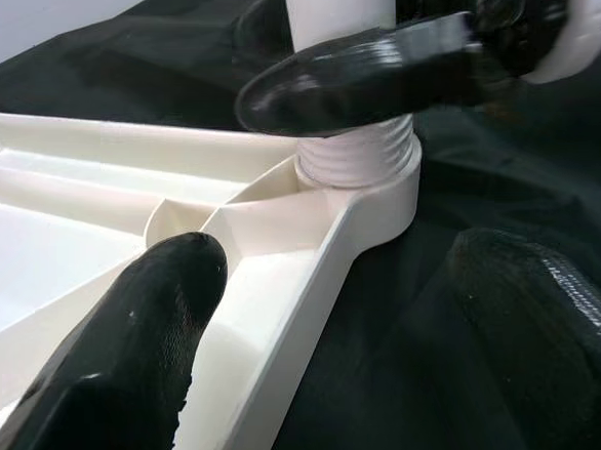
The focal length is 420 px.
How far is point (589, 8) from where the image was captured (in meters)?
0.095

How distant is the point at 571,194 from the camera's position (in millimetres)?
180

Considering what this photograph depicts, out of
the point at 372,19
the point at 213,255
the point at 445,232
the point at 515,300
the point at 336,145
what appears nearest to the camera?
the point at 515,300

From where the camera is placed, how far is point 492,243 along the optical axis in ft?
0.268

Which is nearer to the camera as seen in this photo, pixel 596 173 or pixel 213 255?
pixel 213 255

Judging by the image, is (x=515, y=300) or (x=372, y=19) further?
(x=372, y=19)

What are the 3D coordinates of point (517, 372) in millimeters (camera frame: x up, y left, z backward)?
(-26, -39, -73)

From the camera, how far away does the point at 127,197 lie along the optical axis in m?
0.207

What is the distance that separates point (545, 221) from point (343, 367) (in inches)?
4.17

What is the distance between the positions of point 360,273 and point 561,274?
0.106m

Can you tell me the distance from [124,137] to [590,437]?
0.251 metres

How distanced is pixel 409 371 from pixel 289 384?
4.1 cm

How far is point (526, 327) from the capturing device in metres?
0.070

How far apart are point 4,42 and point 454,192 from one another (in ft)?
1.737

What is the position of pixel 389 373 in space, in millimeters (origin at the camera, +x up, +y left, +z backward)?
(-51, -30, -141)

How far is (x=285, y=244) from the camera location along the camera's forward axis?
17.9 cm

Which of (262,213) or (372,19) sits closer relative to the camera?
(372,19)

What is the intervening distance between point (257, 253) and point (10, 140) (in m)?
0.241

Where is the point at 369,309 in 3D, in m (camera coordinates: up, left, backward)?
(-0.033, -0.027, -0.160)

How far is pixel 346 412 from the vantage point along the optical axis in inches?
5.32

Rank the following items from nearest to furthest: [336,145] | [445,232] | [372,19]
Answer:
[372,19] < [336,145] < [445,232]

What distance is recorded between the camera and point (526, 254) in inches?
2.90

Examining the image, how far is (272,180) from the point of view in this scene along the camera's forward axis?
0.555ft
